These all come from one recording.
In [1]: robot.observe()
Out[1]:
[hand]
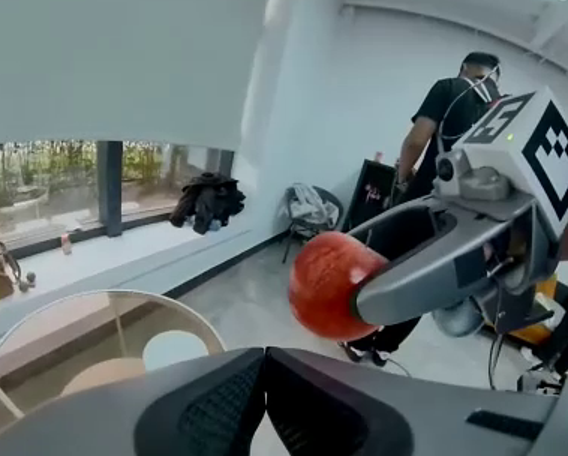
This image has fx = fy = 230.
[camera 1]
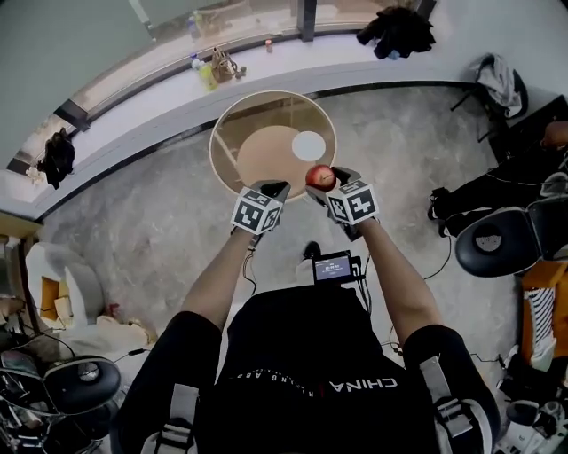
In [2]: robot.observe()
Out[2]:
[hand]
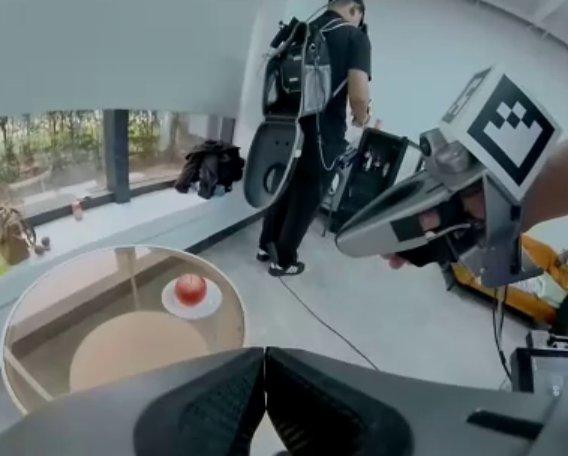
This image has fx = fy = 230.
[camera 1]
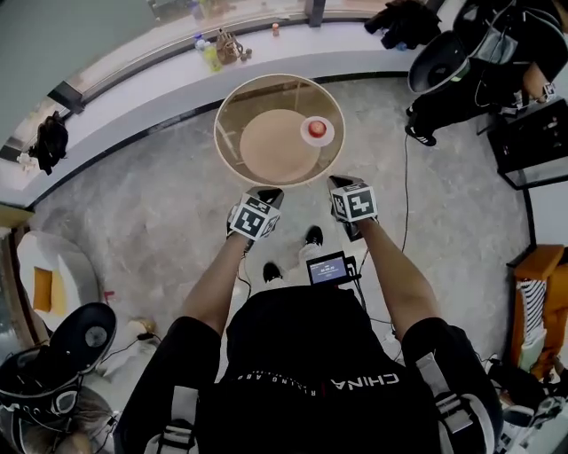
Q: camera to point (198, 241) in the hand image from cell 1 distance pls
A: Roughly 1.36 metres
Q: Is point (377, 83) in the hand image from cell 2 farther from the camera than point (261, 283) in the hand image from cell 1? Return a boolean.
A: True
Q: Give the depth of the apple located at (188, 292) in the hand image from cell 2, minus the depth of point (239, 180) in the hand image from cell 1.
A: -1.21 metres
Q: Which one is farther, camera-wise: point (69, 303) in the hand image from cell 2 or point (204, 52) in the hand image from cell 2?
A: Point (204, 52) in the hand image from cell 2
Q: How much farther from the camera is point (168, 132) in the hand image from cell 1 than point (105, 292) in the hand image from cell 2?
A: 0.57 metres
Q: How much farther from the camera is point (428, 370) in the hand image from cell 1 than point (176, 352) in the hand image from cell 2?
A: 0.82 metres
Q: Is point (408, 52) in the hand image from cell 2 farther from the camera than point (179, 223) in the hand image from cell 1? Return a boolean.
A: True
